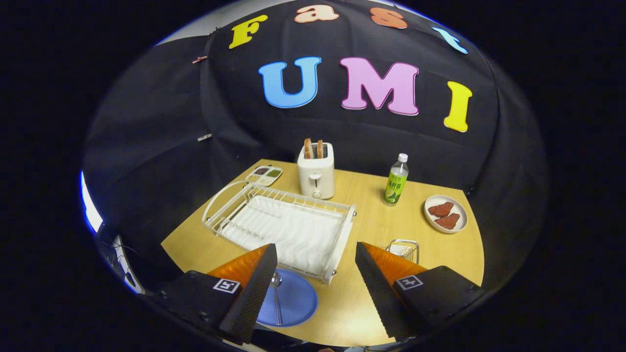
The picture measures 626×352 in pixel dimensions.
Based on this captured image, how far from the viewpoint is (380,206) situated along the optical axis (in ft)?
1.759

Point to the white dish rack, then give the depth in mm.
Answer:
(288, 227), 459 mm

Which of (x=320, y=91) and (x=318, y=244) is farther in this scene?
(x=320, y=91)

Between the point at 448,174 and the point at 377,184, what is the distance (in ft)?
1.513

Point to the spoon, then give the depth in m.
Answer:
(277, 298), 0.255 m

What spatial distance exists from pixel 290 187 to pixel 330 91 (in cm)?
51.6

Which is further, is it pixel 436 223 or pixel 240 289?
pixel 436 223

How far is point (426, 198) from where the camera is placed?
1.781 ft

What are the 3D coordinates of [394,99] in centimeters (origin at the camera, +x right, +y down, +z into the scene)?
(32.7, -40.6, 54.0)

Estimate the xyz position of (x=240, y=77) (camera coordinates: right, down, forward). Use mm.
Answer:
(-426, -664, 618)

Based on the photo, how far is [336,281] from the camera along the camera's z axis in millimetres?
307

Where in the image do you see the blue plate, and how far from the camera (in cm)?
(296, 300), 25.2 cm

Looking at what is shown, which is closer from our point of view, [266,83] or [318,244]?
[318,244]

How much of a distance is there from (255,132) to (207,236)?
674mm

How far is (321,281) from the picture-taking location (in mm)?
308

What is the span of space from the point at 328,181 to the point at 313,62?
0.608 metres

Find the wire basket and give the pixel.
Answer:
(404,249)

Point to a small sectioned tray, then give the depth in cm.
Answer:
[264, 174], 71.8 cm

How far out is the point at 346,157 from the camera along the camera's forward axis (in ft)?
2.562

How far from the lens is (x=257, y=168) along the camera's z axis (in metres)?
0.767

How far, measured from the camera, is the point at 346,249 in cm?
39.4

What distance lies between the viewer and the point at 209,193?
0.867 metres
